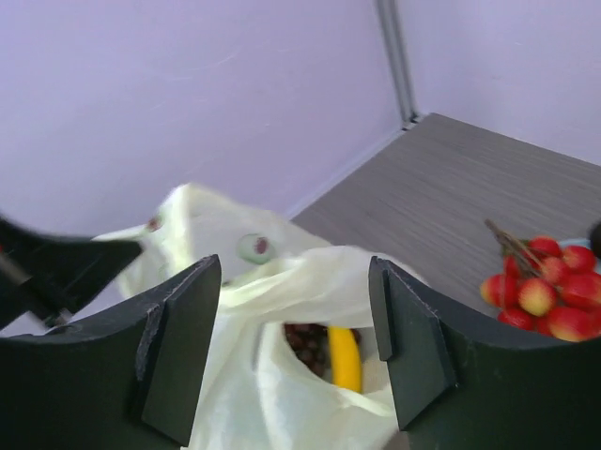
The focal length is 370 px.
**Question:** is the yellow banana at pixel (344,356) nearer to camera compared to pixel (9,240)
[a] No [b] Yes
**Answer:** a

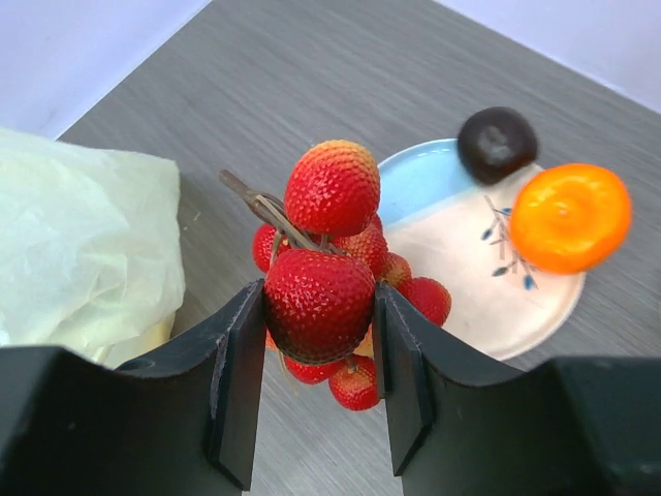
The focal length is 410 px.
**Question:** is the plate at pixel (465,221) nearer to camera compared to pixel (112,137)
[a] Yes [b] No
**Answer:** a

